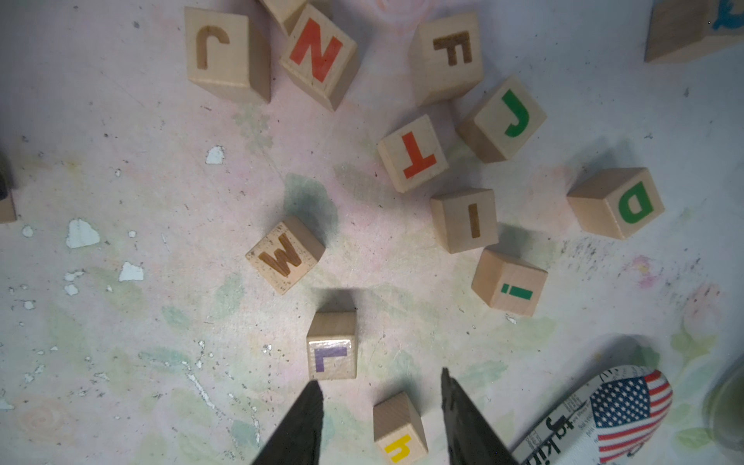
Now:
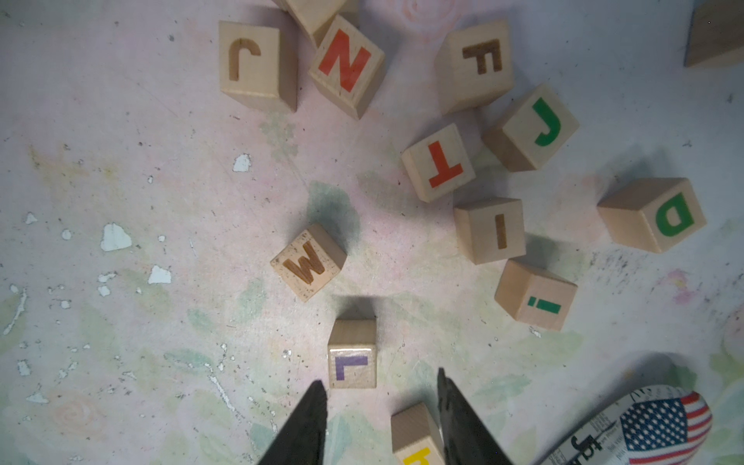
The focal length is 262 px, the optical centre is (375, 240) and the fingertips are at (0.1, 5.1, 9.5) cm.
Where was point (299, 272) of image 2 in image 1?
[275, 265]
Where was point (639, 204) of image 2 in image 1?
[604, 193]
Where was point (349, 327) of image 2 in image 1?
[329, 319]
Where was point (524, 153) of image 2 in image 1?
[495, 144]
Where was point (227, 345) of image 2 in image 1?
[205, 342]
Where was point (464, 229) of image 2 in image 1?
[439, 219]
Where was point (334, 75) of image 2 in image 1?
[306, 65]
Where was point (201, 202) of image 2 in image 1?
[173, 195]
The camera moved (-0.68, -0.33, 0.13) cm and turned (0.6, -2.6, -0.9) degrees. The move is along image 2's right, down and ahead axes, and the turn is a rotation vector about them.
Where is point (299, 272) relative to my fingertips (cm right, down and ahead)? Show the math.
Match in image 1: (275, 265)
Lens distortion: small
Corrected for the turn = (275, 265) rotated by (-0.6, 2.6, 0.9) degrees = (288, 266)
Shift in x = 288 − 299 = -11 px
Pixels from centre = 288 − 375 = -87 px
Depth = (focal length × move right − pixels from centre × move ahead) ÷ shift = (262 × (-0.68) − (-87) × 0.13) ÷ (-11) = (-178.16 − (-11.31)) ÷ (-11) = -166.85 ÷ (-11) = 15.2 cm
Right of the camera = (x − centre x) × depth ÷ focal length = (299 − 375) × 15.2 ÷ 262 = -4.4 cm
Down from the camera = (y − centre y) × depth ÷ focal length = (272 − 240) × 15.2 ÷ 262 = 1.9 cm
From the fingertips = (right, down, depth) − fingertips = (-4.4, 1.9, 15.2) − (0.1, 5.1, 9.5) = (-4.5, -3.2, 5.7) cm
Between the fingers? no
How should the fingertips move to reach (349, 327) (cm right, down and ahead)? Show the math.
Match in image 1: (329, 319)
Lens distortion: small
Corrected for the turn = (329, 319) rotated by (-0.6, 2.6, 0.9) degrees = (340, 321)
Shift in x = 340 − 349 = -9 px, too small to triangulate
Estimated depth ≈ 17.7 cm
Right of the camera ≈ -1.8 cm
Down from the camera ≈ 5.5 cm
From the fingertips = (right, down, depth) − fingertips = (-1.8, 5.5, 17.7) − (0.1, 5.1, 9.5) = (-1.9, 0.4, 8.2) cm
Between the fingers? no
